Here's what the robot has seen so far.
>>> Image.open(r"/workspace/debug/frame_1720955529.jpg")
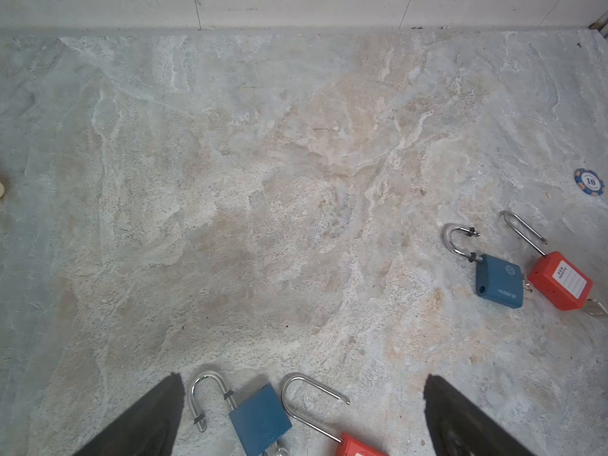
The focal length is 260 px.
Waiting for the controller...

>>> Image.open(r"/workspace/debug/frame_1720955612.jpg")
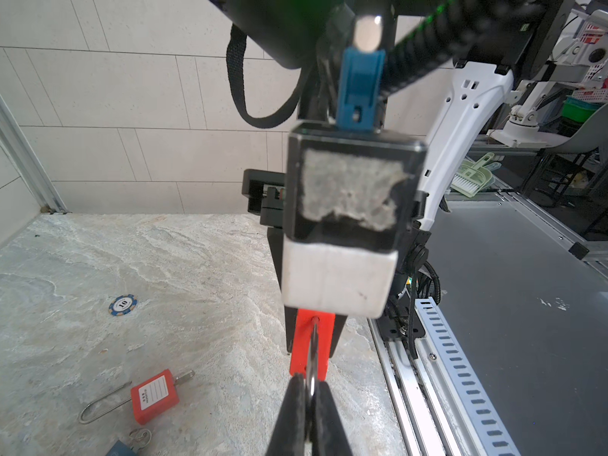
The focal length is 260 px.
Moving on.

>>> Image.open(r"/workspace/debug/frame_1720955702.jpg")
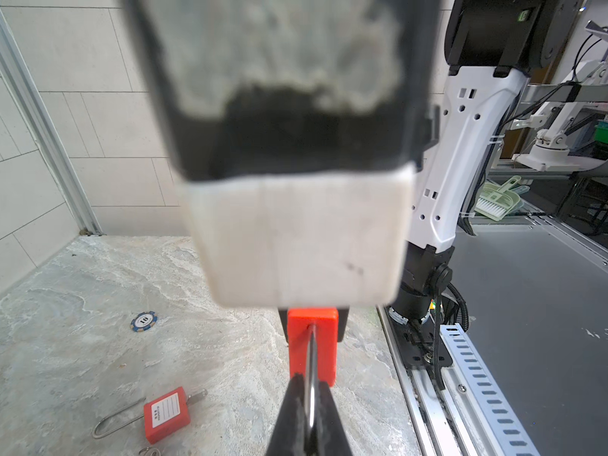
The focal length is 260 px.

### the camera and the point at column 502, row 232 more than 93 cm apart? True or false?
False.

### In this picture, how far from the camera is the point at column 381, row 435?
29.7 cm.

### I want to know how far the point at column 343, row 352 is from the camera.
38.8 cm.

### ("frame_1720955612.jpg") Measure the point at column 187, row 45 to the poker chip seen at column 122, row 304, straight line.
47.2 cm.

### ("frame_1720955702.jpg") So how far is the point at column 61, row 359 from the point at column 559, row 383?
72.9 cm.

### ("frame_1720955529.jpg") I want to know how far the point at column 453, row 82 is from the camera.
40.1 cm.

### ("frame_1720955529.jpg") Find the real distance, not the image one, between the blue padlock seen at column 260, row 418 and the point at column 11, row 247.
26.2 cm.

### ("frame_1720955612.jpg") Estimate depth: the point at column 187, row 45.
51.8 cm.

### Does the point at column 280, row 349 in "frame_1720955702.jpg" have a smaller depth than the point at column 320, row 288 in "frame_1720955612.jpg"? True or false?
False.

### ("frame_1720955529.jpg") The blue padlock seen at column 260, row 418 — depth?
18.8 cm.

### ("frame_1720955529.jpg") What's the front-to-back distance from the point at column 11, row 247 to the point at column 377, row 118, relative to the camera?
12.4 cm.

